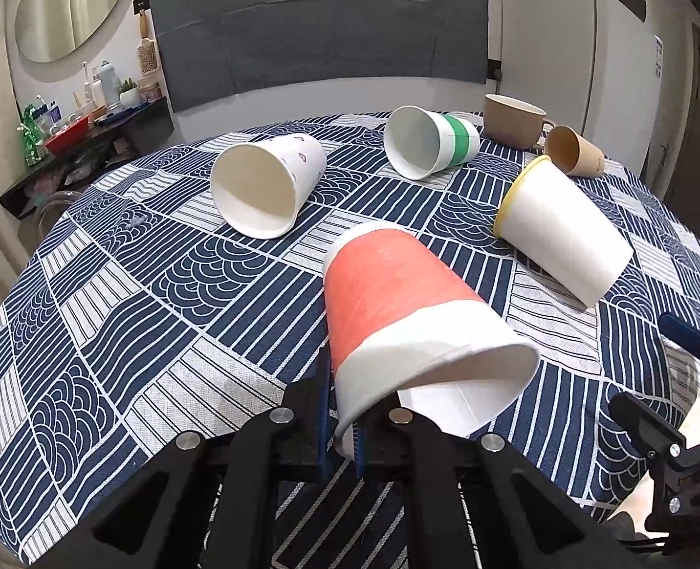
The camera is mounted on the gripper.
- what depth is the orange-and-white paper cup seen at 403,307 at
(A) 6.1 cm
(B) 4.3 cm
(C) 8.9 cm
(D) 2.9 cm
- C
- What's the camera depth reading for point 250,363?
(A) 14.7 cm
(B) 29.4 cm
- A
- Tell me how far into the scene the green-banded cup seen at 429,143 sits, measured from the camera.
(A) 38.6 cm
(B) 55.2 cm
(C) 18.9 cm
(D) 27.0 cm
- D
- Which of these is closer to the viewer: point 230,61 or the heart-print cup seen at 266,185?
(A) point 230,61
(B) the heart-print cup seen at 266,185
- B
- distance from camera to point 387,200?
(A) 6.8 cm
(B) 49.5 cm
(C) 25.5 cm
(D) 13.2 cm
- C
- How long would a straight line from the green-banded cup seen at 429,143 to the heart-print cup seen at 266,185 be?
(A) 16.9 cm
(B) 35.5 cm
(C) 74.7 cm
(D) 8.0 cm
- A
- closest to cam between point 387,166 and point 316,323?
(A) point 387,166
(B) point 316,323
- B
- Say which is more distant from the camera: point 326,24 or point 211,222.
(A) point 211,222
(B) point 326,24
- B
